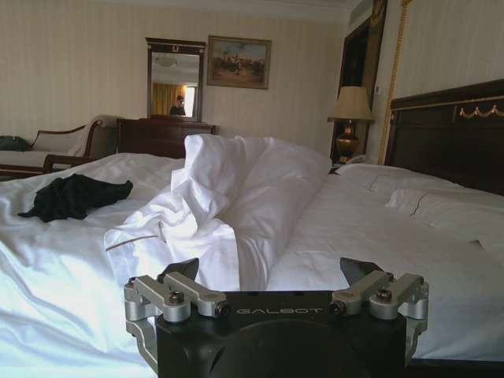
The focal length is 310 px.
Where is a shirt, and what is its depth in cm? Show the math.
Position in the image: (75, 196)
Edges: (33, 200), (131, 192)
Apparent span = sqrt((131 - 33)^2 + (200 - 192)^2) = 98 px
Actual span ≈ 28.4 cm
Distance from the camera = focal length * actual span / apparent span = 310 * 28.4 / 98 = 89.8 cm
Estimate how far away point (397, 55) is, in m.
2.55
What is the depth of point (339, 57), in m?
4.03
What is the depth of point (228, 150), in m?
0.72
